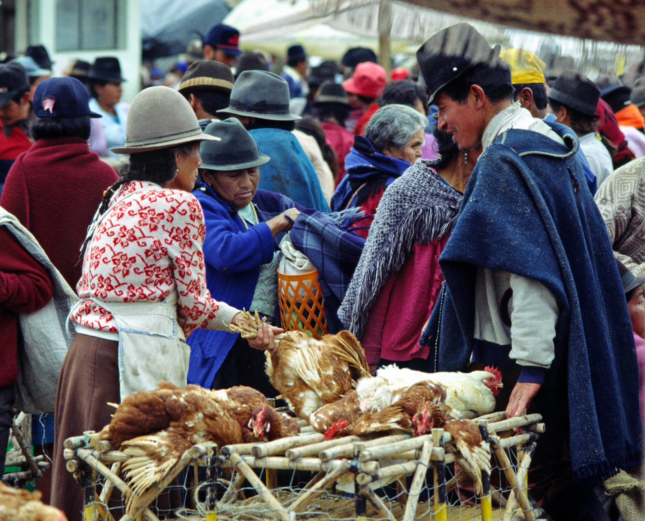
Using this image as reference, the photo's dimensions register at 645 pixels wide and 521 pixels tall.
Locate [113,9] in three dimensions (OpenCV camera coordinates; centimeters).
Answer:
(-400, -479, 2861)

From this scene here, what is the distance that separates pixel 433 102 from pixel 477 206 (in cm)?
72

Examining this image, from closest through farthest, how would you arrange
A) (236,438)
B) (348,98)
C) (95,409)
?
1. (236,438)
2. (95,409)
3. (348,98)

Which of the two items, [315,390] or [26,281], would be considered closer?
[315,390]

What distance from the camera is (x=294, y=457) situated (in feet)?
14.6

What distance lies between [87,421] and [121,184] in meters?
1.02

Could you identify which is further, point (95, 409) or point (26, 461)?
point (26, 461)

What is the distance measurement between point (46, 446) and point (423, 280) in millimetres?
2990

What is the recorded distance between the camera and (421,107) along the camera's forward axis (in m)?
12.1

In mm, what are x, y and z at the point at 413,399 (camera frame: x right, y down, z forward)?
(304, 462, 4996)

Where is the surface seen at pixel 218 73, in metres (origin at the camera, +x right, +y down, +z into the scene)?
(-0.69, -1.24, 9.91)

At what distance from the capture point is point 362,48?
23.4 metres

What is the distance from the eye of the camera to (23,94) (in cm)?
1077

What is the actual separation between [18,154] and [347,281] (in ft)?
11.8

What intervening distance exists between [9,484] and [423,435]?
144 inches

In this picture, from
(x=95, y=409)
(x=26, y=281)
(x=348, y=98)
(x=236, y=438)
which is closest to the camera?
(x=236, y=438)

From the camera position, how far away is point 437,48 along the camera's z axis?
4.25 metres

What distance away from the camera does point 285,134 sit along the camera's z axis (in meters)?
9.07

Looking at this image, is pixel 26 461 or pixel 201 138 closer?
pixel 201 138

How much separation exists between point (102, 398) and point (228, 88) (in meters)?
4.26

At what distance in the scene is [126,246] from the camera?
18.9ft

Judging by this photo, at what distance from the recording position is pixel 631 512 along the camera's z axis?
23.6ft

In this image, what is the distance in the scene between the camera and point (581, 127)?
33.3 feet
